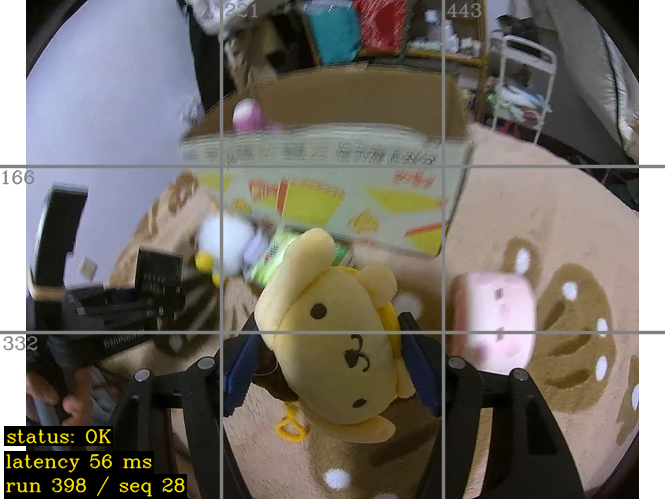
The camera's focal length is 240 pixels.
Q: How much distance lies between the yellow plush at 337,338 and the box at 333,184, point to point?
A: Best guess: 0.096 meters.
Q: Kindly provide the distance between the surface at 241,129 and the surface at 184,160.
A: It's about 0.062 meters.
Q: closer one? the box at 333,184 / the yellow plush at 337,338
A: The yellow plush is closest.
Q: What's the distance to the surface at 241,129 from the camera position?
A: Approximately 0.165 meters.
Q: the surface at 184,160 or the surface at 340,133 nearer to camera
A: The surface at 340,133, it seems.
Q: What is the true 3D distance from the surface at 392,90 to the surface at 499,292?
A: The distance is about 0.206 meters.
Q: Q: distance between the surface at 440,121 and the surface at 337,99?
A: Looks like 0.114 meters.
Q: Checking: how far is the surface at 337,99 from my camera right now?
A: Roughly 0.221 meters from the viewpoint.
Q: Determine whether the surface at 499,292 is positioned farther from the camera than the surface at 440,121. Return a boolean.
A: false
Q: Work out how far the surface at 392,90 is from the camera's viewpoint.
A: It's about 0.190 meters away.
